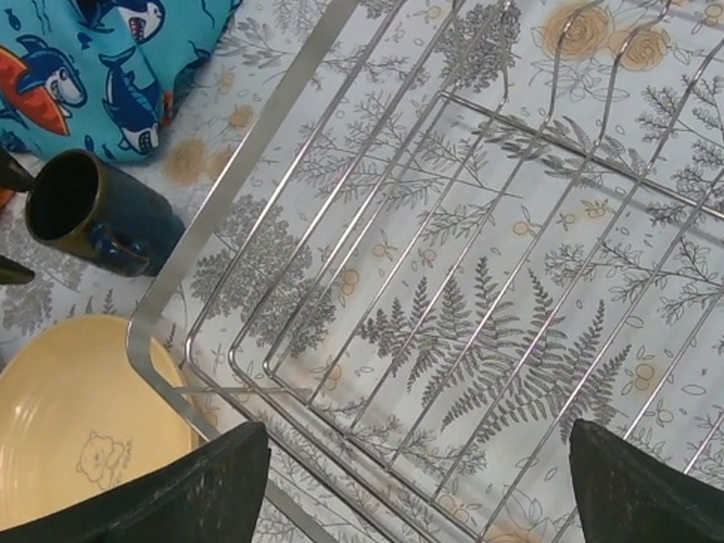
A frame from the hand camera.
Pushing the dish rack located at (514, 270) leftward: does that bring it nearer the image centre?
yes
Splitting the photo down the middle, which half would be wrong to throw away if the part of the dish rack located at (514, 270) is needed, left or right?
right
